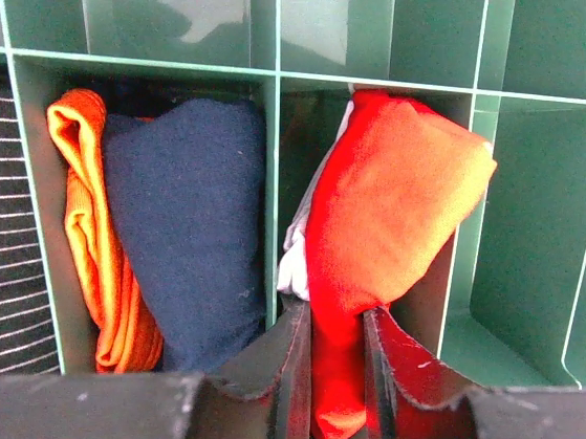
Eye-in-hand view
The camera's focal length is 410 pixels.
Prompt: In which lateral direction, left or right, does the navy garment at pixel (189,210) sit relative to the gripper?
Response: I'd say left.

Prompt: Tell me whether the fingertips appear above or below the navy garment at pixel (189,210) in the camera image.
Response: The fingertips appear below the navy garment at pixel (189,210) in the camera image.

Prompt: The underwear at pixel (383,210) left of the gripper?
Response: no

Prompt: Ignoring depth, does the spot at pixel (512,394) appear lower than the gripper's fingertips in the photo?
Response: Yes.

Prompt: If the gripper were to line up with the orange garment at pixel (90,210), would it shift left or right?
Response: Easy: left.

